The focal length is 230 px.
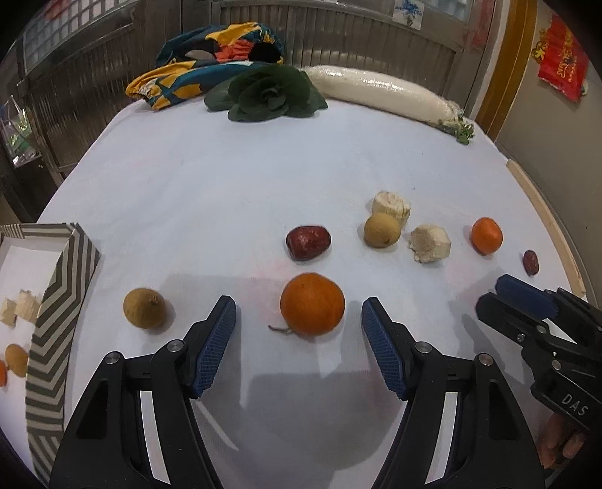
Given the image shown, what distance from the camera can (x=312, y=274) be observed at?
0.366 ft

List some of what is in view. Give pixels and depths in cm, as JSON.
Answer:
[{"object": "white tablecloth", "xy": [225, 188], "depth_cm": 18.2}, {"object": "round orange tangerine", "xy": [312, 309], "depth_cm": 10.0}]

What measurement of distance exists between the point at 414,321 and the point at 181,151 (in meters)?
0.264

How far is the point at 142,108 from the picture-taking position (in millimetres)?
316

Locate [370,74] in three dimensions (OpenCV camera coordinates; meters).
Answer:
(0.124, -0.292, 0.302)

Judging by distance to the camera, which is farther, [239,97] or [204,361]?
[239,97]

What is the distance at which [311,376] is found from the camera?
0.105 metres

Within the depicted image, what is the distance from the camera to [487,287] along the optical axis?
0.145 metres

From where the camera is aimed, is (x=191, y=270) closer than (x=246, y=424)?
No

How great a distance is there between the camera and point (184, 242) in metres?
0.147

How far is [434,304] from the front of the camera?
0.134m

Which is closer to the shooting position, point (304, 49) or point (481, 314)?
point (481, 314)

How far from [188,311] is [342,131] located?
0.263 m

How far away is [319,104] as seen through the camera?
0.988 feet

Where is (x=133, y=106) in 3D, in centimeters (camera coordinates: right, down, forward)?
(-35.3, -29.9, 33.6)

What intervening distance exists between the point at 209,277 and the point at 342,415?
11.0 centimetres

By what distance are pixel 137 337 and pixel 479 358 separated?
0.170 metres

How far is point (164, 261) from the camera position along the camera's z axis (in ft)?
0.447
